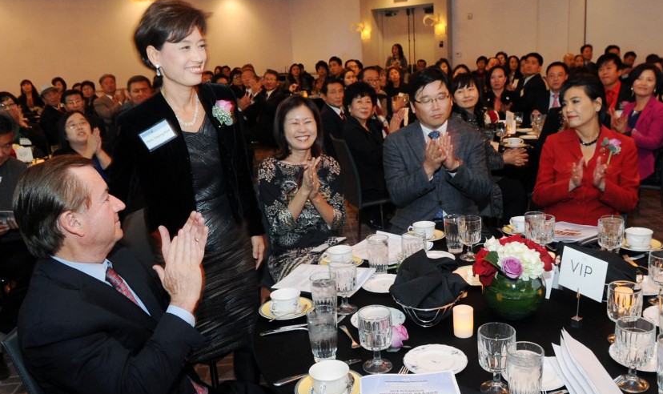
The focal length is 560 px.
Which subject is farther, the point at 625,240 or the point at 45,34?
the point at 45,34

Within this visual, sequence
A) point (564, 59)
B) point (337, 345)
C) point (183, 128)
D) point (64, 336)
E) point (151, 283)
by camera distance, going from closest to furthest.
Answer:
1. point (64, 336)
2. point (337, 345)
3. point (151, 283)
4. point (183, 128)
5. point (564, 59)

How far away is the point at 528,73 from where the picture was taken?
864 centimetres

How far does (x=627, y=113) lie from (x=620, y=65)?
11.5ft

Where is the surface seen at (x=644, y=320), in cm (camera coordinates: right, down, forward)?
(80, 32, 141)

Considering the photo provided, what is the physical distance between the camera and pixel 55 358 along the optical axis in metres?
1.37

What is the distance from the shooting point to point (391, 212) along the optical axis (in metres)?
5.29

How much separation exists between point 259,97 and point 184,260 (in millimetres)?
8586

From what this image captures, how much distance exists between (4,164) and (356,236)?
10.2 feet

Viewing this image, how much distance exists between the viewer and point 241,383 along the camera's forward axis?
1.97 metres

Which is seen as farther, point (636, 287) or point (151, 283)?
point (151, 283)

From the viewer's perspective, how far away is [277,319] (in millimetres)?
1895

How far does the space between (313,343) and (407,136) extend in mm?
1849

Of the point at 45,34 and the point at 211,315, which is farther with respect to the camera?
the point at 45,34

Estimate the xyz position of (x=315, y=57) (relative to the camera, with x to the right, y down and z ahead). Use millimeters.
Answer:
(-550, -4742, 19077)

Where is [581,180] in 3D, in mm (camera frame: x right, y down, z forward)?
(1353, -89, 2981)

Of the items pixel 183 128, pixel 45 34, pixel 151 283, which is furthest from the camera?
pixel 45 34

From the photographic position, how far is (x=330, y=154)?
369cm

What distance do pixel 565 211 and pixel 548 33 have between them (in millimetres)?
11833

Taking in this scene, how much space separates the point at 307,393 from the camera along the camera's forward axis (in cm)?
144

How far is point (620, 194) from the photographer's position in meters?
2.90

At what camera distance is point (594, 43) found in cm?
1311

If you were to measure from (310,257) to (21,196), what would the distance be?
1379 mm
